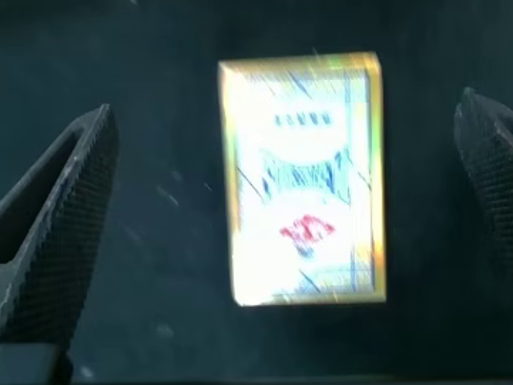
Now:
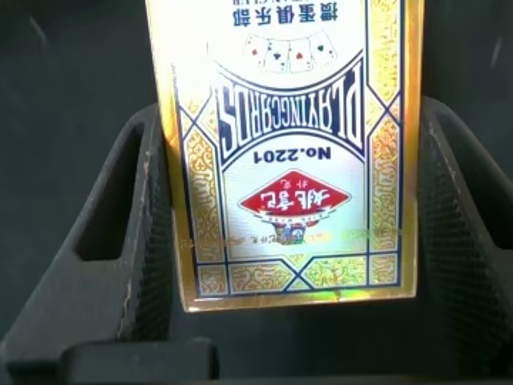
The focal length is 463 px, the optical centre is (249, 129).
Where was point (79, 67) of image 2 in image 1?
[163, 29]
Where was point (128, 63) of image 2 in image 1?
[210, 29]
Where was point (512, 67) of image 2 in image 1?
out of view
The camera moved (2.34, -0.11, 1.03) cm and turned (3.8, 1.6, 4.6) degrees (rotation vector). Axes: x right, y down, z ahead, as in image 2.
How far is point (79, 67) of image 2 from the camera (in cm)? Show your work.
In image 1: (163, 29)
Lens distortion: small
Without the rotation = (163, 29) rotated by (-3.8, -1.6, -4.6) degrees = (144, 68)
Shift in x = 144 − 79 = 65 px
Pixels from centre = 144 − 249 = -105 px
Depth = (focal length × move right − pixels from centre × move ahead) ÷ shift = (463 × 2.34 − (-105) × 1.03) ÷ 65 = (1083.42 − (-108.15)) ÷ 65 = 1191.57 ÷ 65 = 18.3 cm
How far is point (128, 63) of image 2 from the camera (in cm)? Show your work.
In image 1: (210, 29)
Lens distortion: small
Without the rotation = (210, 29) rotated by (-3.8, -1.6, -4.6) degrees = (191, 64)
Shift in x = 191 − 128 = 63 px
Pixels from centre = 191 − 249 = -58 px
Depth = (focal length × move right − pixels from centre × move ahead) ÷ shift = (463 × 2.34 − (-58) × 1.03) ÷ 63 = (1083.42 − (-59.74)) ÷ 63 = 1143.16 ÷ 63 = 18.1 cm
